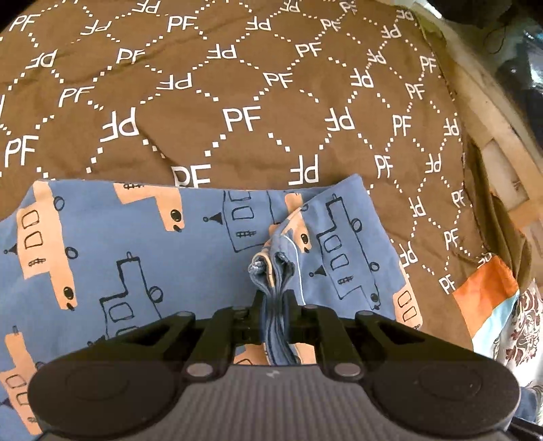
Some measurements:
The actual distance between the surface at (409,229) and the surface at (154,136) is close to 26.2 cm.
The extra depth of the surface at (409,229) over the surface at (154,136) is 8.9 cm.
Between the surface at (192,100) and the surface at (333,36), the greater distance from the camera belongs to the surface at (333,36).
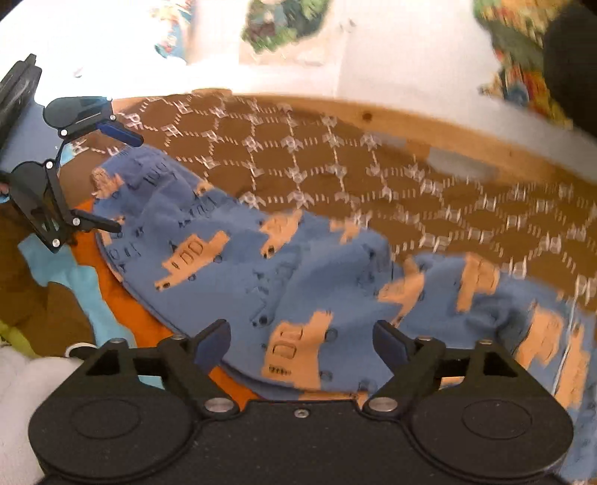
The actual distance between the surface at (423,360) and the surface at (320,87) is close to 64.6 cm.
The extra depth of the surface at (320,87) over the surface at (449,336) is 33.6 cm.
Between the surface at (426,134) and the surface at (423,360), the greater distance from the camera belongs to the surface at (426,134).
